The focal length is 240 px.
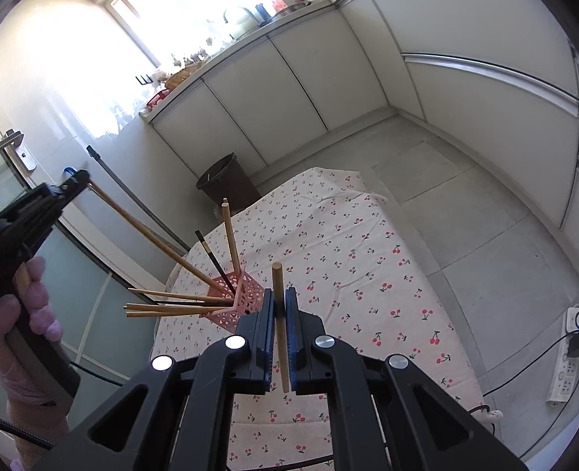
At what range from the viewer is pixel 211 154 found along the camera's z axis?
4.170 ft

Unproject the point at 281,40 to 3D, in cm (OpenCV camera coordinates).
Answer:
(-2.9, -97.3, 87.6)

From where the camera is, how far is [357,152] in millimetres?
1121

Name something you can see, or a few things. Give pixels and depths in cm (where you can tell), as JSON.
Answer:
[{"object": "cherry-print tablecloth", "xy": [361, 254], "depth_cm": 37.7}, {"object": "pink perforated basket", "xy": [251, 291], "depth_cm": 35.1}, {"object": "wooden chopstick", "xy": [276, 278]}, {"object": "power strip", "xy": [566, 360]}]

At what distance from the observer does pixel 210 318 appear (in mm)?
332

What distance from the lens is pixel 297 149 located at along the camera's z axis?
4.283 feet

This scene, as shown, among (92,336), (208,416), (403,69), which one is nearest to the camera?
(208,416)

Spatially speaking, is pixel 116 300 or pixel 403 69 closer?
pixel 116 300

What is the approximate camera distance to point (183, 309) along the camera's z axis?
0.962 feet

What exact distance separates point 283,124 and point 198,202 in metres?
0.645

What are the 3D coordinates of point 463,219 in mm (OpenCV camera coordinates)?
(526, -49, 570)

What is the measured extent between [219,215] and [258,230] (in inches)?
27.84

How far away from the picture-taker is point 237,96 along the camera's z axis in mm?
1066

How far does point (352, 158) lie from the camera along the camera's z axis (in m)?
1.114

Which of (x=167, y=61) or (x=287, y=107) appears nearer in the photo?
(x=287, y=107)

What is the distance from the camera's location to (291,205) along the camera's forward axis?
57.7cm

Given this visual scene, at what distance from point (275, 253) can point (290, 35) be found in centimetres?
109.9

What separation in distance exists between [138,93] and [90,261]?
120.4 cm
